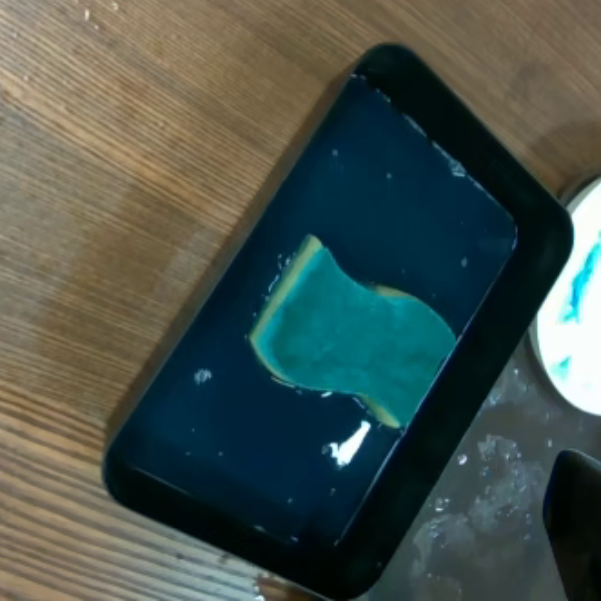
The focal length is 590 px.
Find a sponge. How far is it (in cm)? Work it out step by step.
Position in the image: (353, 334)
Opposite edges: (320, 390), (382, 288)
Size in the image = √((382 - 320)² + (390 - 288)²) = 119 px
Physical size ≈ 6.7 cm
Distance = focal length · physical size / size in the image = 590 · 6.7 / 119 = 33.2 cm
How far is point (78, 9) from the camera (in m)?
0.281
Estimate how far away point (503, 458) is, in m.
0.415
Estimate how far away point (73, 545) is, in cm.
31.3
